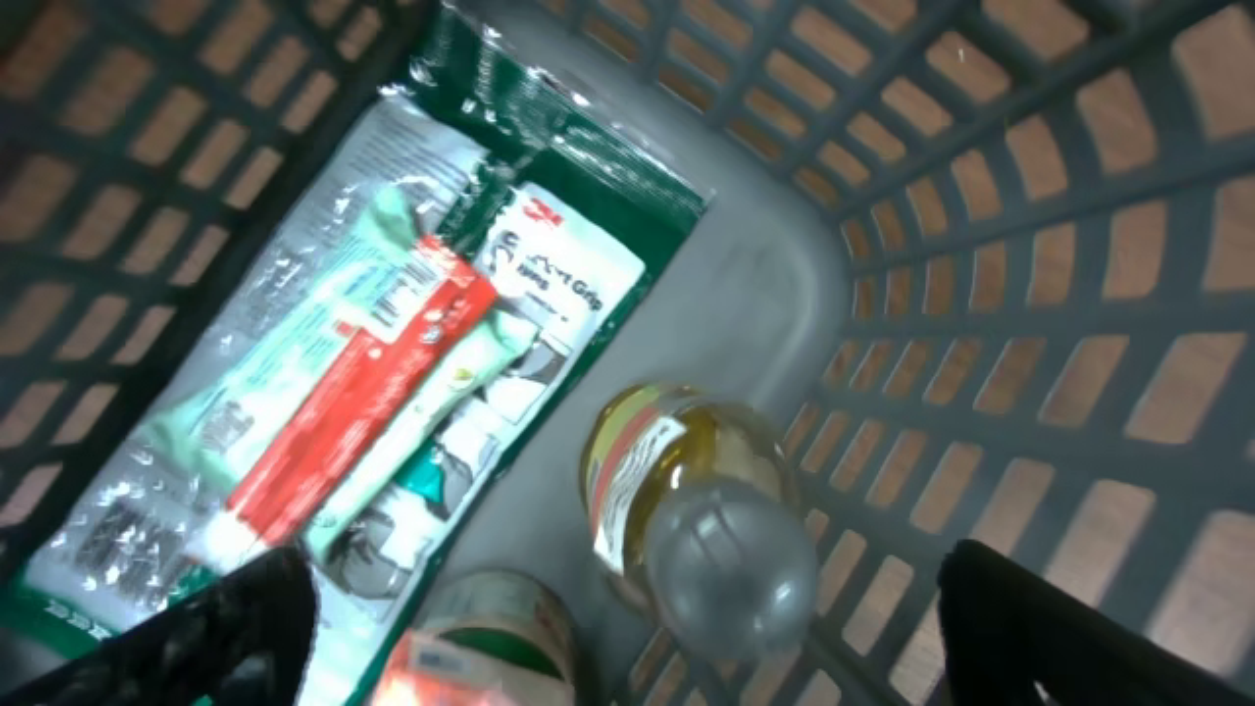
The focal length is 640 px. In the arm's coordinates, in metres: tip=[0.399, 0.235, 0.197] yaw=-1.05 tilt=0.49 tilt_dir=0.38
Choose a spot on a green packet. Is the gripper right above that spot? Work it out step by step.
Green packet: at (261, 387)
Where the gripper would land: (609, 510)
Error right in the image ≈ -0.121 m
Error up in the image ≈ 0.024 m
Image right, in the arm's axes = (cos(yaw), sin(yaw)) = (cos(-1.05), sin(-1.05)) = (0.498, -0.867)
Image up, in the arm's axes = (-sin(yaw), cos(yaw)) = (0.867, 0.498)
Move = error right × image right + error up × image up = -0.121 × (0.498, -0.867) + 0.024 × (0.867, 0.498) = (-0.039, 0.117) m
Target = tip + move = (0.399, 0.235) + (-0.039, 0.117) = (0.360, 0.352) m
Length of the move = √((-0.039)² + 0.117²) = 0.123 m
Lined up (within 0.02 m)? 0.123 ≥ 0.02, so no
